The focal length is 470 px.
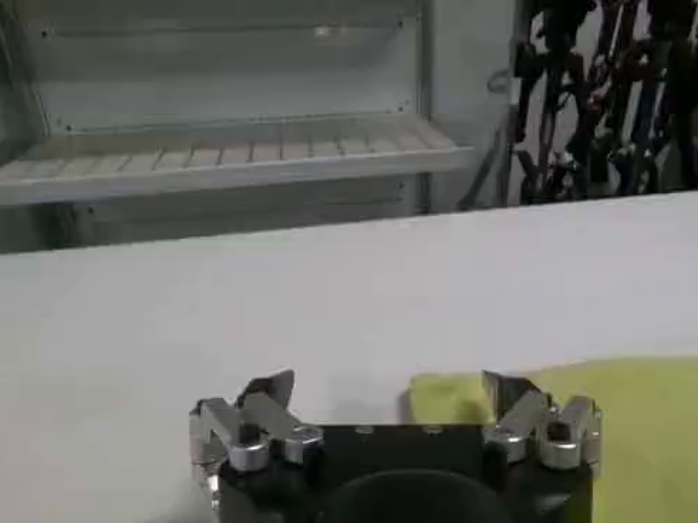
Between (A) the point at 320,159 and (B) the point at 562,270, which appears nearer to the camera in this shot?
(B) the point at 562,270

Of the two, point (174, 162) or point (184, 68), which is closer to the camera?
point (174, 162)

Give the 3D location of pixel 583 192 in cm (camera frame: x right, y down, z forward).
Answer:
(49.5, -14.5, 97.5)

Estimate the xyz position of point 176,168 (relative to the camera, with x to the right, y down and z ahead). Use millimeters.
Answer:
(-303, -164, 837)

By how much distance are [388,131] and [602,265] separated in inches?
29.20

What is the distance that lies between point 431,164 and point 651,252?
527 mm

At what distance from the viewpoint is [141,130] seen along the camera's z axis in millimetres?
1087

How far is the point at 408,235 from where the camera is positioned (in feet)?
1.360

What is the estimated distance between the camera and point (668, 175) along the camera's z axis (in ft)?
4.122

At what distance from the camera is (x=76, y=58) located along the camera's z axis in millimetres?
1036

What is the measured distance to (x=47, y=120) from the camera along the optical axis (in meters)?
1.075

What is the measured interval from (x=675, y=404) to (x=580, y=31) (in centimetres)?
93.5

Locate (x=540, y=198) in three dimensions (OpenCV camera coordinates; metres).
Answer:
(0.432, -0.142, 1.043)

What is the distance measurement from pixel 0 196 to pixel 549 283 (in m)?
0.869

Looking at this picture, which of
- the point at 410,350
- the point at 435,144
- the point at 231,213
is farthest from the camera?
the point at 231,213

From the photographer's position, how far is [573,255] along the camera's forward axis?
0.373 m

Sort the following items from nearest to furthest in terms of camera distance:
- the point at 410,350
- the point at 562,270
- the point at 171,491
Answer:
the point at 171,491 < the point at 410,350 < the point at 562,270

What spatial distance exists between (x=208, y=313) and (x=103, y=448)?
112 millimetres

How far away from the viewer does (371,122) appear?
1094mm

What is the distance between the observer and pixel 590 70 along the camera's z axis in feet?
2.956

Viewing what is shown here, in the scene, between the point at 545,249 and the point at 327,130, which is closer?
the point at 545,249

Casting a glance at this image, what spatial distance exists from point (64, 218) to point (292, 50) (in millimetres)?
675

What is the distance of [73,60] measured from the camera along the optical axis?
40.79 inches
